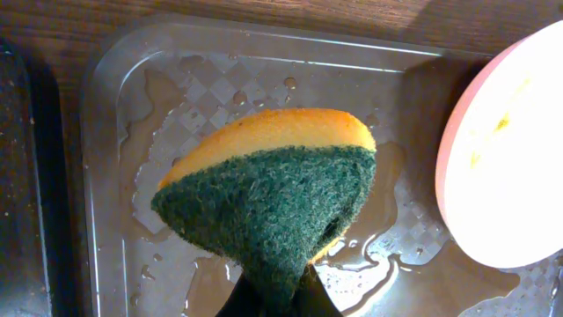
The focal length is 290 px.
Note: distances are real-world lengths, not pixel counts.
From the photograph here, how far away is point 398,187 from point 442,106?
0.224 ft

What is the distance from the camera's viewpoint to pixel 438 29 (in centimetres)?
20.2

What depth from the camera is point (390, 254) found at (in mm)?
223

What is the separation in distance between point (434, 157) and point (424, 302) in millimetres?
125

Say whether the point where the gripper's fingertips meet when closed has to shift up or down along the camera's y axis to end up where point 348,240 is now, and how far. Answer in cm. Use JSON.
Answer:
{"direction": "down", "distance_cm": 2.6}

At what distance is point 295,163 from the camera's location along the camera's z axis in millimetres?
72

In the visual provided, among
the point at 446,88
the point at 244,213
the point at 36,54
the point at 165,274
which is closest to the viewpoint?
the point at 244,213

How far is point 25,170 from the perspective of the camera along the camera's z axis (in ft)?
0.491

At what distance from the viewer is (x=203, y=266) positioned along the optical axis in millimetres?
185

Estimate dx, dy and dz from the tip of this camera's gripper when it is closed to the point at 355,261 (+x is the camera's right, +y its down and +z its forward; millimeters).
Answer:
(56, 43, 120)

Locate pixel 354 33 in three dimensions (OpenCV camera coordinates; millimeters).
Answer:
(47, -82, 186)

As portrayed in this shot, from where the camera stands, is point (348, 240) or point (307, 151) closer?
point (307, 151)

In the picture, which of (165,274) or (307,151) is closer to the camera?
(307,151)

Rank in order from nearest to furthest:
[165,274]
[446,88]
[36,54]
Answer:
1. [36,54]
2. [165,274]
3. [446,88]

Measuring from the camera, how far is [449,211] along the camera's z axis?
0.657 feet

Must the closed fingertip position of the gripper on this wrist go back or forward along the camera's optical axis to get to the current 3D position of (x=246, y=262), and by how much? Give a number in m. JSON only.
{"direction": "back", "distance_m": 0.022}

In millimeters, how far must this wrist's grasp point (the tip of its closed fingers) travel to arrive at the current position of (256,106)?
106

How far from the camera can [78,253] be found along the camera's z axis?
0.533 feet

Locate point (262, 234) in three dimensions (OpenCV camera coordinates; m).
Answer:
(-0.005, 0.019, 0.071)

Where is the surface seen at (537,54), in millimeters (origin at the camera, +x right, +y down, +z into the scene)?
(178, -74, 198)

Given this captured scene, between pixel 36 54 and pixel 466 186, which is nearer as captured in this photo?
pixel 36 54

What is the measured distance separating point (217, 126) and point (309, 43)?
0.077 meters

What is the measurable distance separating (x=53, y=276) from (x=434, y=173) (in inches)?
10.22

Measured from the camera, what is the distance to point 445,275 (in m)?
0.242

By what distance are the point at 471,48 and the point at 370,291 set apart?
20.1cm

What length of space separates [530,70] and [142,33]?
0.261m

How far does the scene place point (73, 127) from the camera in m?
0.153
